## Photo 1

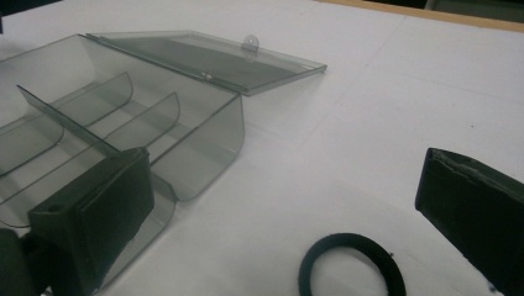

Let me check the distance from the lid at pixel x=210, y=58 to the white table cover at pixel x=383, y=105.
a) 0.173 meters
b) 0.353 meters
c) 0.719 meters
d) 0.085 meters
a
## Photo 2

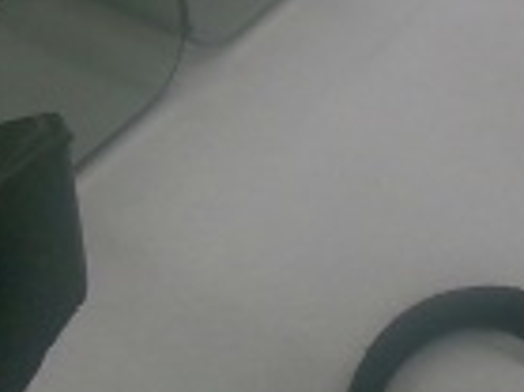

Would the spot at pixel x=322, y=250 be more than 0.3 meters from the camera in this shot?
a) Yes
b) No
b
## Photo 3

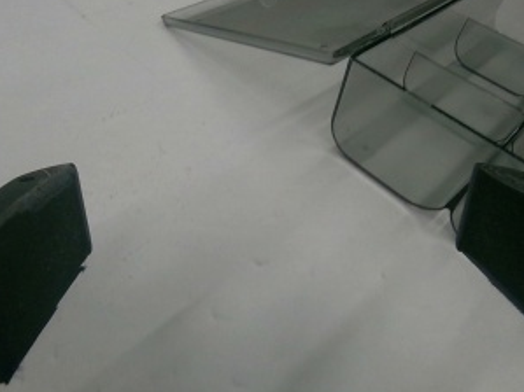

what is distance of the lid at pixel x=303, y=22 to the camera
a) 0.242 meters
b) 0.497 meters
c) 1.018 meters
a
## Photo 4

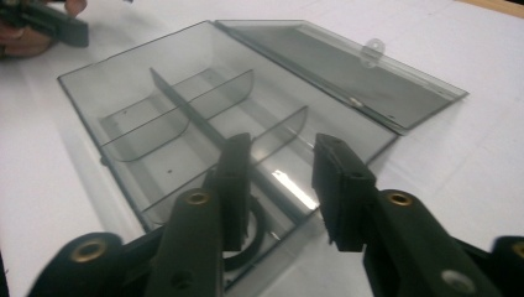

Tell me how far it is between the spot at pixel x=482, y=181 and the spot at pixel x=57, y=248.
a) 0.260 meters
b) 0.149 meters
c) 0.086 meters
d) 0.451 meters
a
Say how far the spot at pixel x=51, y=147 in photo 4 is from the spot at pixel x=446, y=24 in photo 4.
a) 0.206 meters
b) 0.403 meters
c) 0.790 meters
b
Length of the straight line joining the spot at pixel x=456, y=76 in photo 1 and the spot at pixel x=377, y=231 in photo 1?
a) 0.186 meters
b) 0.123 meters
a
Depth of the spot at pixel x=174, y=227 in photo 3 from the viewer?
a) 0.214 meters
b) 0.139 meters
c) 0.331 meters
b
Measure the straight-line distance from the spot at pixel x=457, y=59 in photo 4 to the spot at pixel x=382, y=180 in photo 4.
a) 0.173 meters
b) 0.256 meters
a
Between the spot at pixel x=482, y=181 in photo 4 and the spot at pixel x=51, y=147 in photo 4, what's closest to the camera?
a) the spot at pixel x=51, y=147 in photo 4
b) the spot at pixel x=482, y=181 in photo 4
b
